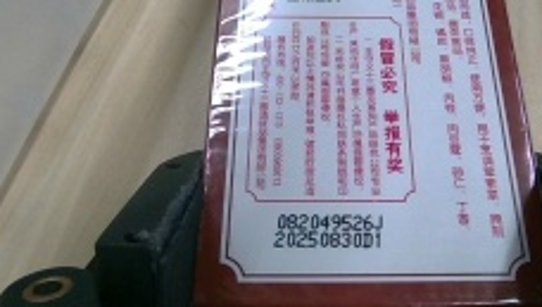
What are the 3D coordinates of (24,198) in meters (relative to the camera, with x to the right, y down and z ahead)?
(-0.060, 0.011, 0.131)

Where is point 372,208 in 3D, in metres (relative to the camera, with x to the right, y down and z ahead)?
(0.015, 0.008, 0.076)

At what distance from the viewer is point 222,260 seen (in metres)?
0.075

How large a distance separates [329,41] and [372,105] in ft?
0.046

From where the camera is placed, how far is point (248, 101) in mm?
84

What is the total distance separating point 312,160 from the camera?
0.079m

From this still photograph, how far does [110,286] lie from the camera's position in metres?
0.067

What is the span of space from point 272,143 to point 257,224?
0.013m

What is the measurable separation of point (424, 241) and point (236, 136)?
0.033 meters

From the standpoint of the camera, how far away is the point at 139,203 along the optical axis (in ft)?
0.245

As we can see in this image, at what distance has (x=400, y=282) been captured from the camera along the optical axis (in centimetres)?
7.1

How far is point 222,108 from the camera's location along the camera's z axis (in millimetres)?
84

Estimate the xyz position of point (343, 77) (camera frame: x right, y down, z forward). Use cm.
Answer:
(1.2, -1.3, 8.5)

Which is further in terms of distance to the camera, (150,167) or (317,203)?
(150,167)

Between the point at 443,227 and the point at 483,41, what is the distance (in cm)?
3.4

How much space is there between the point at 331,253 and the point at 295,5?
4.4 centimetres

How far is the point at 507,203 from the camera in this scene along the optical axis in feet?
0.243

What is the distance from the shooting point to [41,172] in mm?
134

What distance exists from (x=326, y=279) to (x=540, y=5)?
128mm

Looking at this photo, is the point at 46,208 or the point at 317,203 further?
the point at 46,208
